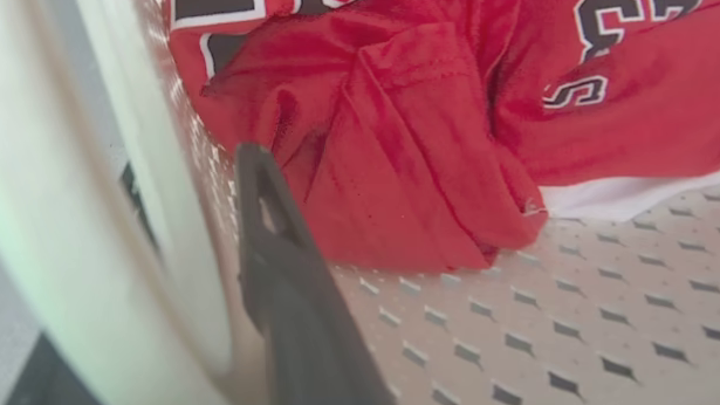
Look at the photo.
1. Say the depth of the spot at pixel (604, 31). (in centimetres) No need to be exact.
23
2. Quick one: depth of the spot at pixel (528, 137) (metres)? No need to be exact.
0.24
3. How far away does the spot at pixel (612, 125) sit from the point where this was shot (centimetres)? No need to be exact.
24
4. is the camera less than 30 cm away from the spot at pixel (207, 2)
Yes
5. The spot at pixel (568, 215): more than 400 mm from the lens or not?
No
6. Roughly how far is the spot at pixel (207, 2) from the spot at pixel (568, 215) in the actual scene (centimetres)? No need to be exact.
17
